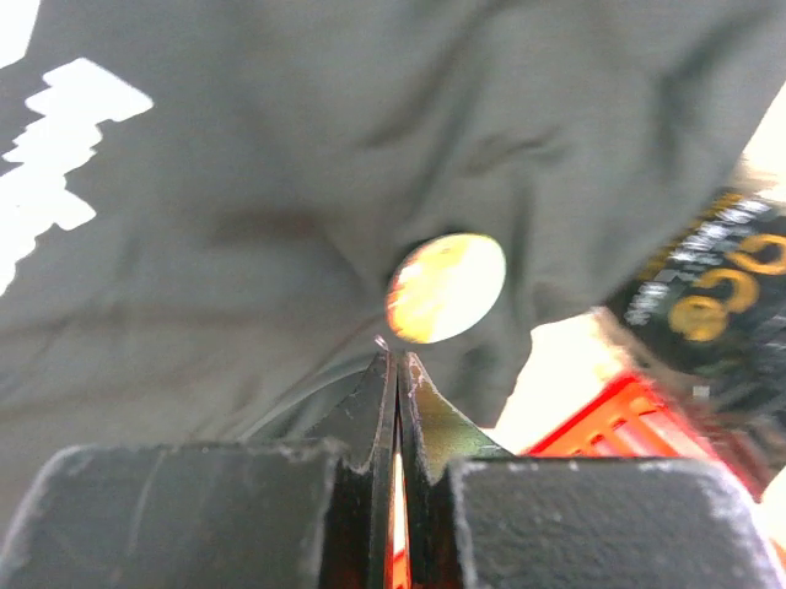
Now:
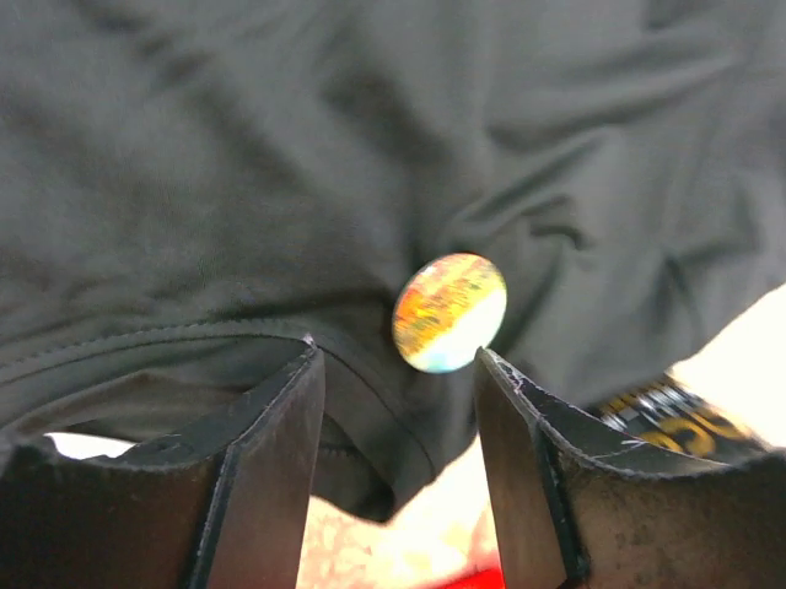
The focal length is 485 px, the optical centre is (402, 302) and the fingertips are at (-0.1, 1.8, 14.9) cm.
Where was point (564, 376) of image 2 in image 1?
[587, 271]
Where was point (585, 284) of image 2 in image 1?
[566, 174]
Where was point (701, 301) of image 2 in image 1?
[711, 117]
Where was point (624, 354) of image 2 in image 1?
[644, 215]
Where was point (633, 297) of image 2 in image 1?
[632, 150]
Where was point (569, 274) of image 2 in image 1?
[541, 180]
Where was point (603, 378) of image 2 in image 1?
[627, 253]
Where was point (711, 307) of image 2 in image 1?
[731, 112]
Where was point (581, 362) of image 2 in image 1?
[600, 249]
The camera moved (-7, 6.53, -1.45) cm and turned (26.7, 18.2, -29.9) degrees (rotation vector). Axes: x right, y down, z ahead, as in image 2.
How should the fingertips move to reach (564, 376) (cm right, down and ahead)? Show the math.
Same point in image 1: (587, 271)
Lens distortion: small
Without the rotation = (587, 271) rotated by (-26.7, -18.2, 29.9) degrees = (369, 559)
Shift in x = 369 - 564 = -195 px
Pixels from centre = 369 - 402 = -33 px
Depth = (focal length * move right - pixels from centre * move ahead) / shift = (485 * (-7) - (-33) * (-1.45)) / (-195) = (-3395 - 47.85) / (-195) = -3442.85 / (-195) = 17.7 cm
Right of the camera = (x - centre x) * depth / focal length = (564 - 402) * 17.7 / 485 = 5.9 cm
Down from the camera = (y - centre y) * depth / focal length = (376 - 302) * 17.7 / 485 = 2.7 cm
From the fingertips = (right, down, depth) - fingertips = (5.9, 2.7, 17.7) - (-0.1, 1.8, 14.9) = (6.0, 0.9, 2.8) cm
Between the fingers? no
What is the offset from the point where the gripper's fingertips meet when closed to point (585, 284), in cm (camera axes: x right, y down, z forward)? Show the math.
Same point in image 1: (566, 174)
Lens distortion: small
Without the rotation = (566, 174) rotated by (-26.7, -18.2, 29.9) degrees = (393, 453)
Shift in x = 393 - 585 = -192 px
Pixels from centre = 393 - 402 = -9 px
Depth = (focal length * move right - pixels from centre * move ahead) / shift = (485 * (-7) - (-9) * (-1.45)) / (-192) = (-3395 - 13.05) / (-192) = -3408.05 / (-192) = 17.8 cm
Right of the camera = (x - centre x) * depth / focal length = (585 - 402) * 17.8 / 485 = 6.7 cm
Down from the camera = (y - centre y) * depth / focal length = (284 - 302) * 17.8 / 485 = -0.7 cm
From the fingertips = (right, down, depth) - fingertips = (6.7, -0.7, 17.8) - (-0.1, 1.8, 14.9) = (6.8, -2.5, 2.9) cm
Between the fingers? no
